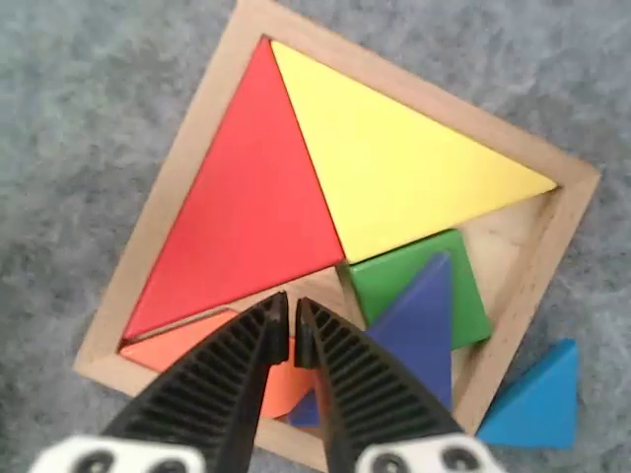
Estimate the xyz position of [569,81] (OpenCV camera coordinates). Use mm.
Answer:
(84, -49, 147)

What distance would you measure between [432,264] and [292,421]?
65 mm

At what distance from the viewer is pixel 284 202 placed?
0.135 m

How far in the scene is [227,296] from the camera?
0.135 metres

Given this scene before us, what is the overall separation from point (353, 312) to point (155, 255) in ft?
0.205

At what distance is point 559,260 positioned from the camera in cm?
14.2

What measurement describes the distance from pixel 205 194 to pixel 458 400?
0.339ft

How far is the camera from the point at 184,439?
7.9cm

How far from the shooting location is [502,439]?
145 mm

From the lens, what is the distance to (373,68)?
133 mm

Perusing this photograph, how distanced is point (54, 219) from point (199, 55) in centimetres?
6.6

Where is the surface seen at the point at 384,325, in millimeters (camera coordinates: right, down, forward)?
(21, 27, 127)

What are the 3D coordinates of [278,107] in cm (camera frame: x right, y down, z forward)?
(-1.0, -3.7, 13.3)

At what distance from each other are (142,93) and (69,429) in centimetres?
10.7

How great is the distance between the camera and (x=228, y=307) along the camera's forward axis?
0.450ft

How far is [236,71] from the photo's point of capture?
13.1cm

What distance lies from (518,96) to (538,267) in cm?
5.6

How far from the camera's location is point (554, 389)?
0.144 m
